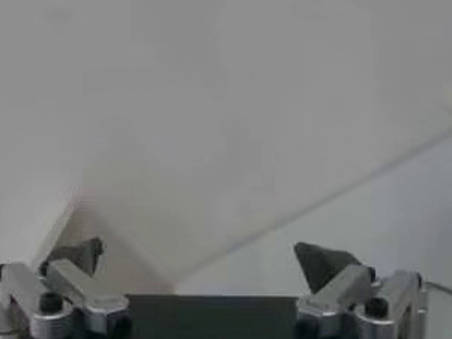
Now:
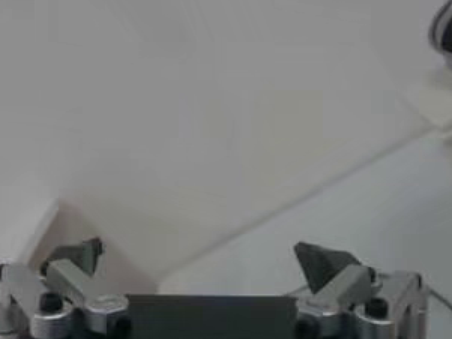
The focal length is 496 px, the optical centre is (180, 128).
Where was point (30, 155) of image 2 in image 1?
[48, 152]
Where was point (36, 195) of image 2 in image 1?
[54, 193]
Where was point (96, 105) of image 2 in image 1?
[116, 103]
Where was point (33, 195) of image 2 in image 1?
[51, 193]
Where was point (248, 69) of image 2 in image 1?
[271, 67]
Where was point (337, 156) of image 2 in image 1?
[360, 157]
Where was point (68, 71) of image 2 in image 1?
[88, 67]
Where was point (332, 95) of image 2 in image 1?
[357, 94]
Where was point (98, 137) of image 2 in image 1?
[117, 135]
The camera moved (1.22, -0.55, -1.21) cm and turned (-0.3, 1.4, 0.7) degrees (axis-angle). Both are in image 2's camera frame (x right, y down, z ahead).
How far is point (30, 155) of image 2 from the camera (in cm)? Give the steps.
In image 1: (48, 152)
Lens distortion: small
Without the rotation = (48, 152) rotated by (0.3, -1.4, -0.7) degrees = (35, 151)
Disparity in x = 35 - 30 = 5 px, too small to triangulate
Depth: about 75.1 cm
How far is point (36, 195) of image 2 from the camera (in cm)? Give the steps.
In image 1: (54, 193)
Lens distortion: small
Without the rotation = (54, 193) rotated by (0.3, -1.4, -0.7) degrees = (42, 192)
Disparity in x = 42 - 36 = 6 px, too small to triangulate
Depth: about 77.1 cm
